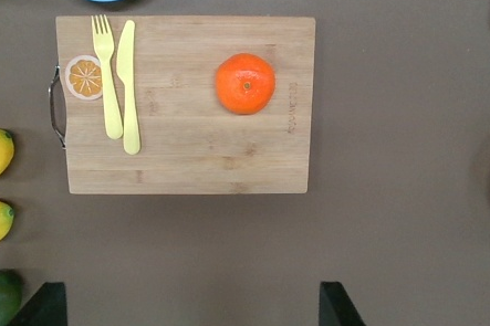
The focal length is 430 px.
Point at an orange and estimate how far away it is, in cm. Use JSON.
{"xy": [246, 75], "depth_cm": 50.5}
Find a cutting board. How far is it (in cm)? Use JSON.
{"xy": [201, 149], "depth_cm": 57.9}
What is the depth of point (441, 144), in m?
0.601
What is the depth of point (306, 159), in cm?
58.8
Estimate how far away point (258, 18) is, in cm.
54.5
